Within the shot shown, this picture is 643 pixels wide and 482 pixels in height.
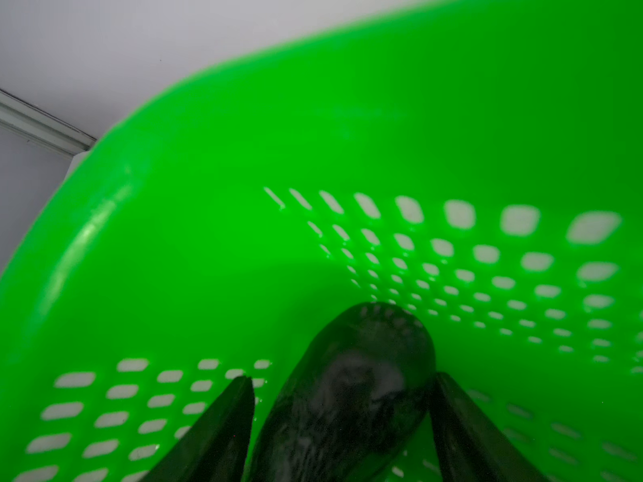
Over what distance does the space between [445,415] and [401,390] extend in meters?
0.02

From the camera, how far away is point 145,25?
0.21 meters

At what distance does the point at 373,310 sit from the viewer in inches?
3.57

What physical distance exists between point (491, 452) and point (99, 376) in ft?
0.34

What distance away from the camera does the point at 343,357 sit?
82 mm

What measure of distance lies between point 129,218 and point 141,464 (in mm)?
83

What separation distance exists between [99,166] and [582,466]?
0.15m

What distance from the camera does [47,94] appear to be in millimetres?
330

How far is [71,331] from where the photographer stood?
7.6 cm

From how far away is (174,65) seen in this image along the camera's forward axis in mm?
240

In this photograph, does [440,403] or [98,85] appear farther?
[98,85]

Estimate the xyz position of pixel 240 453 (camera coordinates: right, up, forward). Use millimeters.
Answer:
(-25, -61, 87)

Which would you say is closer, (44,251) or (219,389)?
(44,251)

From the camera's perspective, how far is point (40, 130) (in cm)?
39.2

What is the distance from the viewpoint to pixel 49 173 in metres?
0.41

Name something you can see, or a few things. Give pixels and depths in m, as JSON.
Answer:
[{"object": "green basket", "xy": [207, 167], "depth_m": 0.060}, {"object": "dark eggplant", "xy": [374, 342], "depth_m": 0.082}]

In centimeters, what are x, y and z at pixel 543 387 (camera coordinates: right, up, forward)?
(7.1, -4.4, 8.3)

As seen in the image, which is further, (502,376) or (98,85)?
(98,85)
